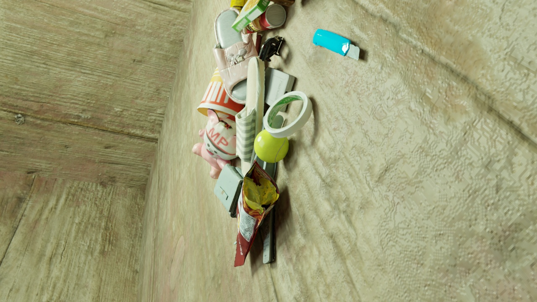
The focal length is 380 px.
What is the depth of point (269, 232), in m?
0.722
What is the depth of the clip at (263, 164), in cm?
77.6
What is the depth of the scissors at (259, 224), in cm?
84.5
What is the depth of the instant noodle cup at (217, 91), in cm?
102.9
